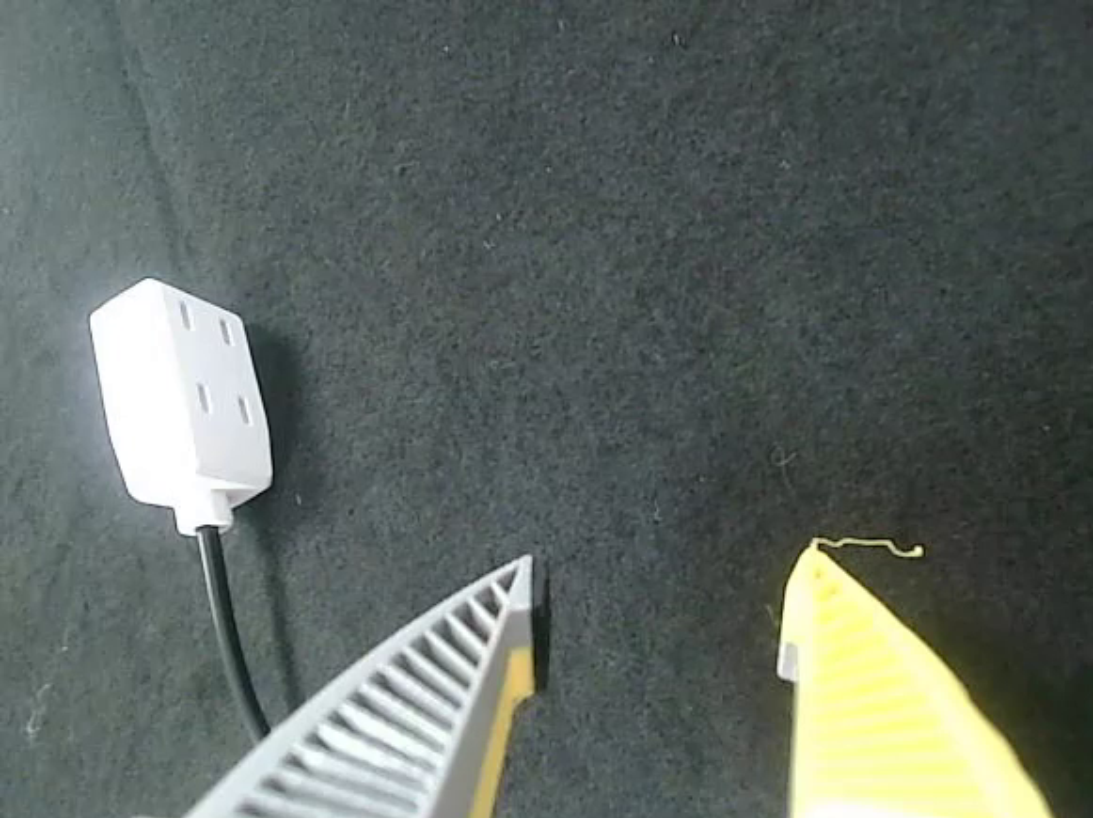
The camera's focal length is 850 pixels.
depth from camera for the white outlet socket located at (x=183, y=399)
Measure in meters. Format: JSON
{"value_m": 0.189}
